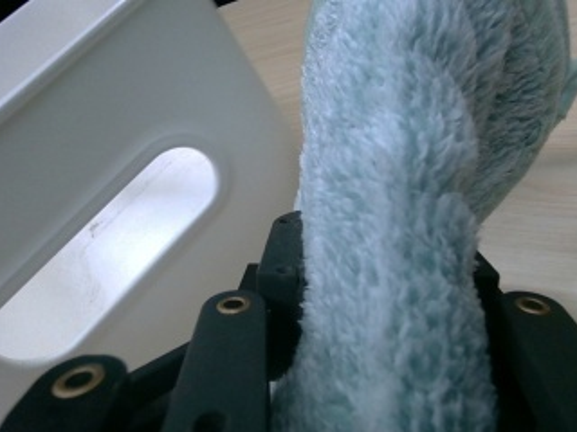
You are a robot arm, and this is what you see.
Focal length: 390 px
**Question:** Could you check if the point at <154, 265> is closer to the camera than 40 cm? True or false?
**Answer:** true

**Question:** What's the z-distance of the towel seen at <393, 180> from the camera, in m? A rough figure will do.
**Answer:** roughly 0.06 m

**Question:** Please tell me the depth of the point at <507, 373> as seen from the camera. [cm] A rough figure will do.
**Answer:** roughly 6 cm

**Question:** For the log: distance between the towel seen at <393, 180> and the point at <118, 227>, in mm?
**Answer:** roughly 315 mm

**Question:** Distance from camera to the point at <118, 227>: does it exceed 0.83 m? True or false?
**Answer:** false

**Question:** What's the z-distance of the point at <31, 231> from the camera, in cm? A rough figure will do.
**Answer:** roughly 14 cm

